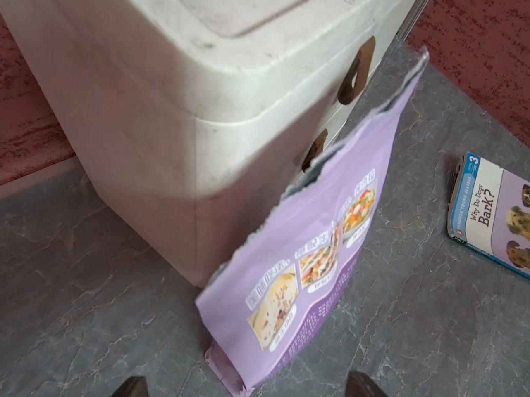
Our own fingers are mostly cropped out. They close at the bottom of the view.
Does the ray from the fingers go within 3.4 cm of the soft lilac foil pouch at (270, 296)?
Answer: yes
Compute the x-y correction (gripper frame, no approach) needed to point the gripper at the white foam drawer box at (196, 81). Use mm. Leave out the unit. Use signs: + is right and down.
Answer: -17, -88
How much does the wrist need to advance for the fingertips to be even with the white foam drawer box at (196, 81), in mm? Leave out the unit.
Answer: 45
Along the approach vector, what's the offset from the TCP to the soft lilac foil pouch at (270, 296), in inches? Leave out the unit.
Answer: 2.3
